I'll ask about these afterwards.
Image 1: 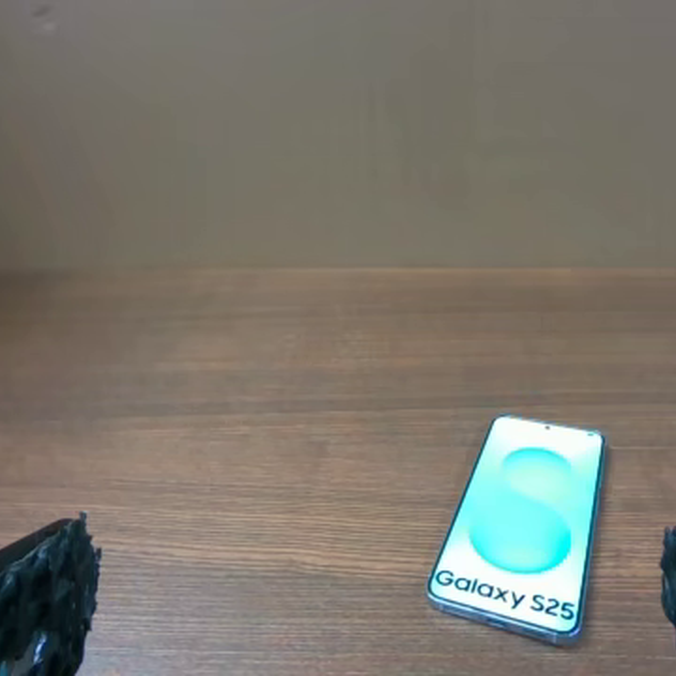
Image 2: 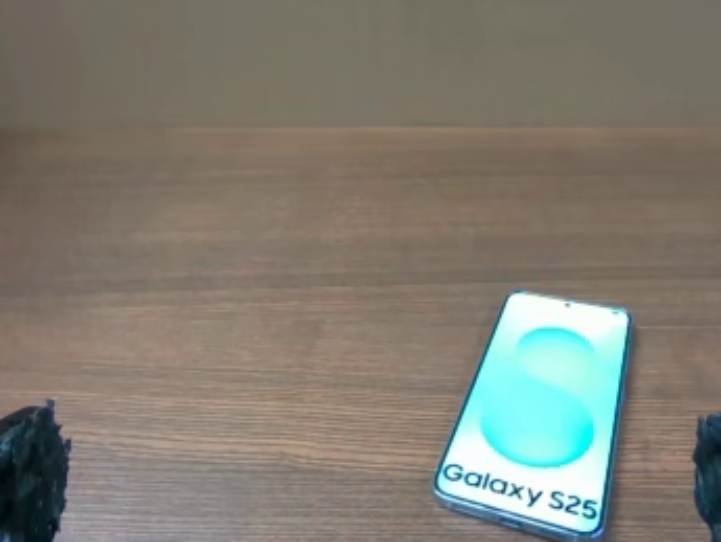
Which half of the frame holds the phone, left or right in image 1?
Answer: right
